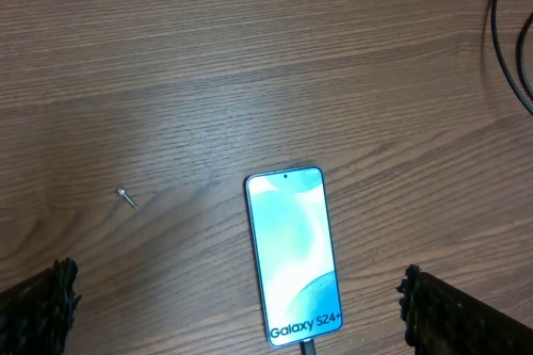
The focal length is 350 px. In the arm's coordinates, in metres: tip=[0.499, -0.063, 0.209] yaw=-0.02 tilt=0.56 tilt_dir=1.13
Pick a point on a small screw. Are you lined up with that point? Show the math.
Small screw: pixel (120, 190)
Going straight down, the gripper lands at: (179, 214)
Error right in the picture ≈ -0.049 m
Error up in the picture ≈ 0.021 m
Picture right, in the arm's axes = (cos(yaw), sin(yaw)) = (cos(-0.02), sin(-0.02)) = (1.000, -0.020)
Picture up, in the arm's axes = (-sin(yaw), cos(yaw)) = (0.020, 1.000)
Move = error right · picture right + error up · picture up = -0.049 · (1.000, -0.020) + 0.021 · (0.020, 1.000) = (-0.049, 0.022) m
New position = tip + move = (0.499, -0.063) + (-0.049, 0.022) = (0.450, -0.041) m
Distance to move = √((-0.049)² + 0.022²) = 0.054 m
Lined up (within 0.02 m)? 0.054 ≥ 0.02, so no
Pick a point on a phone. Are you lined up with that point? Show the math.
Phone: pixel (285, 193)
Going straight down, the gripper lands at: (179, 214)
Error right in the picture ≈ 0.094 m
Error up in the picture ≈ 0.019 m
Picture right, in the arm's axes = (cos(yaw), sin(yaw)) = (cos(-0.02), sin(-0.02)) = (1.000, -0.020)
Picture up, in the arm's axes = (-sin(yaw), cos(yaw)) = (0.020, 1.000)
Move = error right · picture right + error up · picture up = 0.094 · (1.000, -0.020) + 0.019 · (0.020, 1.000) = (0.094, 0.017) m
New position = tip + move = (0.499, -0.063) + (0.094, 0.017) = (0.593, -0.046) m
Distance to move = √(0.094² + 0.017²) = 0.096 m
Lined up (within 0.02 m)? 0.096 ≥ 0.02, so no
